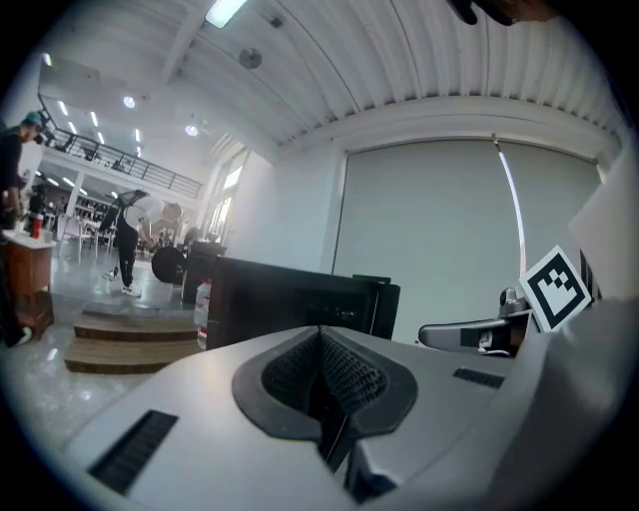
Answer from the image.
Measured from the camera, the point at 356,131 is 155 cm away.
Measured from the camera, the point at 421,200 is 125 cm away.
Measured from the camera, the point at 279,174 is 222 cm away.
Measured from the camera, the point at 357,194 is 164 cm away.
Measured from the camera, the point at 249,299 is 25 cm away.
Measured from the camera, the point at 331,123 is 168 cm away.
